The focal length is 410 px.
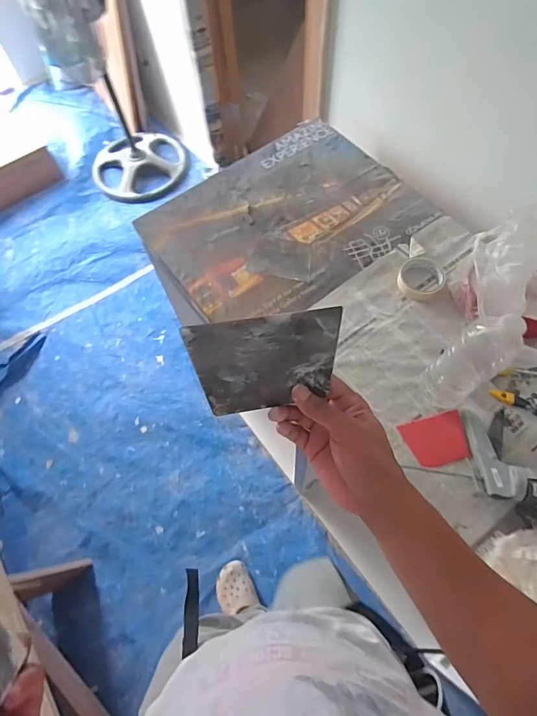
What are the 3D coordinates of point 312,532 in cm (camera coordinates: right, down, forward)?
(14.9, 58.6, 136.2)

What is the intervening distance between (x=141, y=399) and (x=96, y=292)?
61.4 cm

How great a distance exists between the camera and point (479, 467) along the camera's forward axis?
650 mm

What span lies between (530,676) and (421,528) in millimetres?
125

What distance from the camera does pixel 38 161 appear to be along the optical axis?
201.2cm

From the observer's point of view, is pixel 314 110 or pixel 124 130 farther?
pixel 124 130

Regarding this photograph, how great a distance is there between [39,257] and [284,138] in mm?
1403

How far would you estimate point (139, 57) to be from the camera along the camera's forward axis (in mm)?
2087

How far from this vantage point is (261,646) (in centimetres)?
38.3

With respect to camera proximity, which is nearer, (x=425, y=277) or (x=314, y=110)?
(x=425, y=277)

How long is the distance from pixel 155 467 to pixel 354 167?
115.3 centimetres

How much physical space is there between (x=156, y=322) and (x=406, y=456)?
4.245 feet

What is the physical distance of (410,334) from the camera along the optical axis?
0.777 m

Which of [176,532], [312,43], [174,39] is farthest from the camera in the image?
[174,39]

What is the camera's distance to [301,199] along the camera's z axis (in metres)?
0.949

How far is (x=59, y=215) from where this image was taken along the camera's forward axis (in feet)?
6.573

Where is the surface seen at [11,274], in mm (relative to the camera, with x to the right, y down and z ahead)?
(-1187, -386, 1882)

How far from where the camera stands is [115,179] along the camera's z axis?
218.3cm

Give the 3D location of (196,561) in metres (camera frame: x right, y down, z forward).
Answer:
(-0.239, 0.675, 1.345)

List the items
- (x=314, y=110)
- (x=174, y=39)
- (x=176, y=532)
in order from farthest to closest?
(x=174, y=39) > (x=176, y=532) > (x=314, y=110)

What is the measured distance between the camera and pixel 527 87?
0.848m

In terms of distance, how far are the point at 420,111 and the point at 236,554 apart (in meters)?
1.410

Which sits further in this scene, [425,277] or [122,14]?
[122,14]
